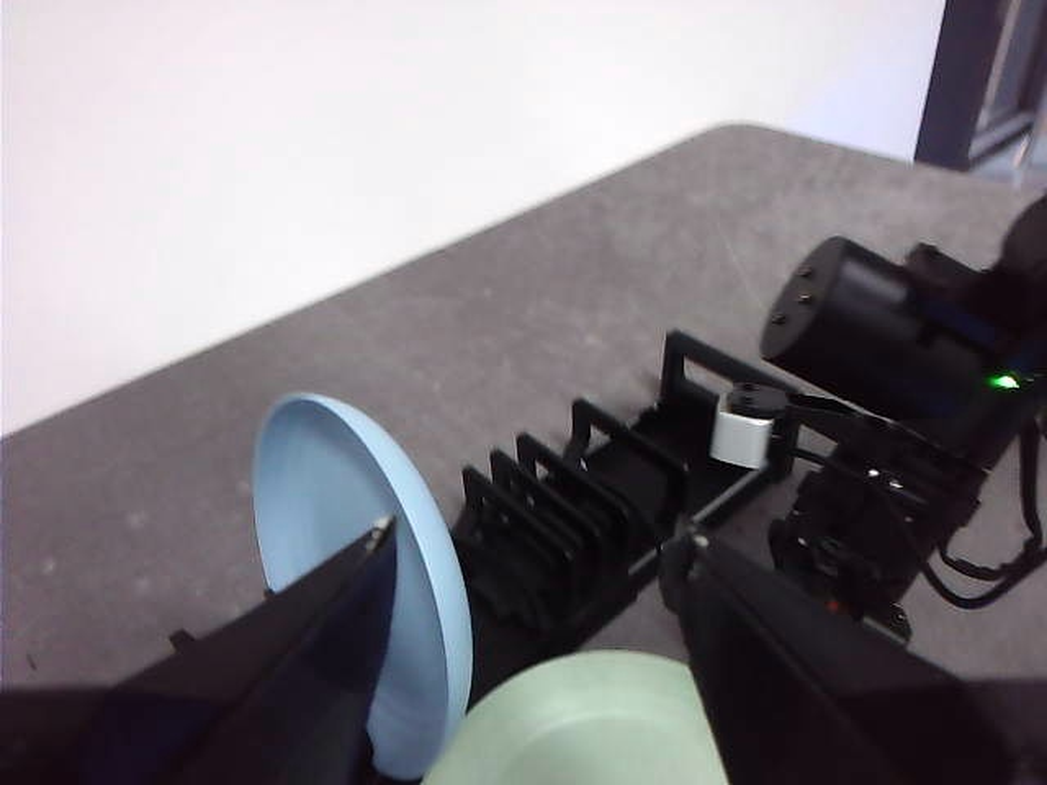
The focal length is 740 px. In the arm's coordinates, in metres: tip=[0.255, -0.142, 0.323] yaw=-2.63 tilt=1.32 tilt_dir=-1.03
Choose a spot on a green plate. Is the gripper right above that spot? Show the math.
Green plate: pixel (589, 720)
Going straight down, the gripper lands: below the picture
Error right in the picture: about -0.005 m
Error up in the picture: about 0.160 m
Picture right, in the arm's axes = (cos(yaw), sin(yaw)) = (cos(-2.63), sin(-2.63)) = (-0.872, -0.490)
Picture up, in the arm's axes = (-sin(yaw), cos(yaw)) = (0.490, -0.872)
Move = error right * picture right + error up * picture up = -0.005 * (-0.872, -0.490) + 0.160 * (0.490, -0.872) = (0.083, -0.137) m
Goal = tip + move = (0.255, -0.142) + (0.083, -0.137) = (0.338, -0.279) m
Length of the move = sqrt(0.083^2 + (-0.137)^2) = 0.160 m
Lined up (within 0.02 m)? 0.160 >= 0.02, so no
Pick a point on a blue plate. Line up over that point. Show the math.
Blue plate: pixel (329, 509)
Going straight down, the gripper lands: below the picture
Error right in the picture: about -0.146 m
Error up in the picture: about 0.236 m
Picture right, in the arm's axes = (cos(yaw), sin(yaw)) = (cos(-2.63), sin(-2.63)) = (-0.872, -0.490)
Picture up, in the arm's axes = (-sin(yaw), cos(yaw)) = (0.490, -0.872)
Move = error right * picture right + error up * picture up = -0.146 * (-0.872, -0.490) + 0.236 * (0.490, -0.872) = (0.243, -0.134) m
Goal = tip + move = (0.255, -0.142) + (0.243, -0.134) = (0.498, -0.276) m
Length of the move = sqrt(0.243^2 + (-0.134)^2) = 0.277 m
Lined up to begin with (within 0.02 m)? 0.277 >= 0.02, so no
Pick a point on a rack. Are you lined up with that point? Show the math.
Rack: pixel (606, 493)
Going straight down, the gripper lands: below the picture
Error right in the picture: about 0.017 m
Error up in the picture: about 0.262 m
Picture right, in the arm's axes = (cos(yaw), sin(yaw)) = (cos(-2.63), sin(-2.63)) = (-0.872, -0.490)
Picture up, in the arm's axes = (-sin(yaw), cos(yaw)) = (0.490, -0.872)
Move = error right * picture right + error up * picture up = 0.017 * (-0.872, -0.490) + 0.262 * (0.490, -0.872) = (0.114, -0.237) m
Goal = tip + move = (0.255, -0.142) + (0.114, -0.237) = (0.369, -0.379) m
Length of the move = sqrt(0.114^2 + (-0.237)^2) = 0.263 m
Lined up (within 0.02 m)? 0.263 >= 0.02, so no
